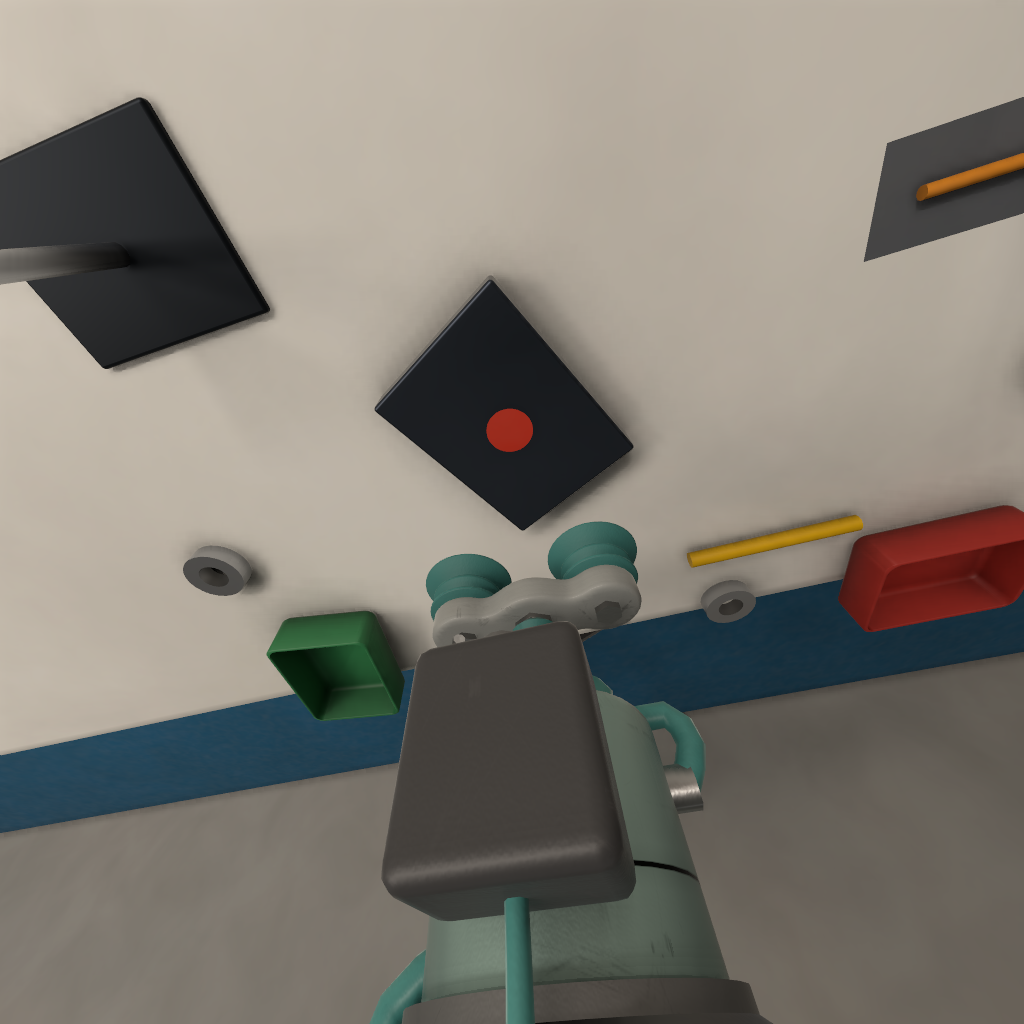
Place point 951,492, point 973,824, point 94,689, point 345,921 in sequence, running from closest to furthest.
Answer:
point 951,492 → point 94,689 → point 973,824 → point 345,921

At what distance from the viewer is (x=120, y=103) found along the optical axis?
160 millimetres

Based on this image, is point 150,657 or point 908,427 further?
point 150,657

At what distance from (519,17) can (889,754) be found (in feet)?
7.836

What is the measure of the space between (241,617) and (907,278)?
1.624 feet

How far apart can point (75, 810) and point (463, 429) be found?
146.39 inches

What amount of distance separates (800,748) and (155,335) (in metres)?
2.321

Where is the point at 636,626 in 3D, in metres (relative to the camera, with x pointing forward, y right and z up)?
(1.544, 0.475, -0.437)

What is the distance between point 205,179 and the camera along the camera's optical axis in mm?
175

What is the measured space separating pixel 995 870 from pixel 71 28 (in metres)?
2.480

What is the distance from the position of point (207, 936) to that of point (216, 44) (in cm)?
288.0

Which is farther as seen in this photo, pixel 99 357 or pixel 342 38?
pixel 99 357

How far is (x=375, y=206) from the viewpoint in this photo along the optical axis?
182 millimetres

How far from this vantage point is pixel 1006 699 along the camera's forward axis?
1.643 m

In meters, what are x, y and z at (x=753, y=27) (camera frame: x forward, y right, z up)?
(0.155, 0.092, 0.185)

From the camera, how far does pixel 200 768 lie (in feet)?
6.864

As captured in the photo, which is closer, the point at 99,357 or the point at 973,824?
the point at 99,357

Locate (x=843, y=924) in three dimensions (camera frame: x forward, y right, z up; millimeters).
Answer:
(1315, 1077, -1340)

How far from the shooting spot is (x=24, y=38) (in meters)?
0.149

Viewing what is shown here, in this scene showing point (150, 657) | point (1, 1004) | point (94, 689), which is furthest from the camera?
point (1, 1004)

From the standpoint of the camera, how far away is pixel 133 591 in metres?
0.317

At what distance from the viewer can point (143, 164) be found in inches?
6.61

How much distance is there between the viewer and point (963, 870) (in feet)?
4.372
